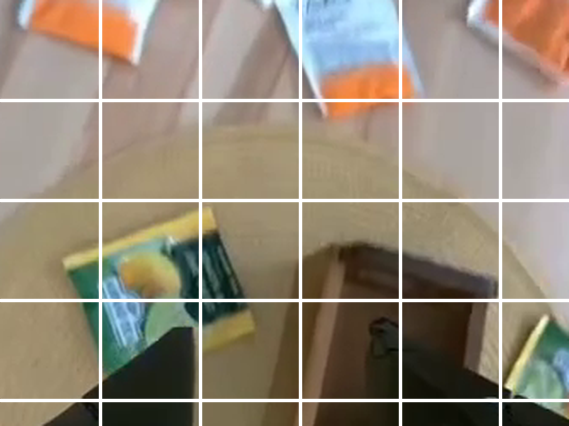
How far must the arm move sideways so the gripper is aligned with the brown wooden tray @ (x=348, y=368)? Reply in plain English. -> 0.044 metres to the right to line up with the brown wooden tray @ (x=348, y=368).
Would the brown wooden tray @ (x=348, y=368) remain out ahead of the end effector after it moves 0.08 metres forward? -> yes
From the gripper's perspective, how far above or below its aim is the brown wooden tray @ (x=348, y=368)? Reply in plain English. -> Approximately 0.092 metres down.
